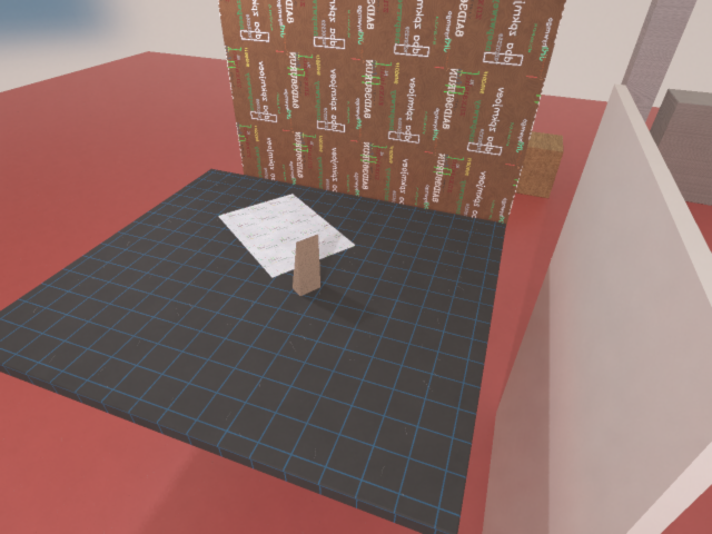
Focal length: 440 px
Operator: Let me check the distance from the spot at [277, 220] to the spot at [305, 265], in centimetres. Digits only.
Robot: 29.6
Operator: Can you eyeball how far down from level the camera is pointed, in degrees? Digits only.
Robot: 37
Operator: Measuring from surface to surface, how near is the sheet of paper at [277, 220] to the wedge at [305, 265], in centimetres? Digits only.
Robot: 5.1
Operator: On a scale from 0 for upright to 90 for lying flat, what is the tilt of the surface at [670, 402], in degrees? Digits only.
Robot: 0
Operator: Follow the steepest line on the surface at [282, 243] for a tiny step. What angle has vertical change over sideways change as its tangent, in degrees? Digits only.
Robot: 0
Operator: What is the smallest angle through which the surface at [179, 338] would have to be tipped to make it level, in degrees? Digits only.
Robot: 0
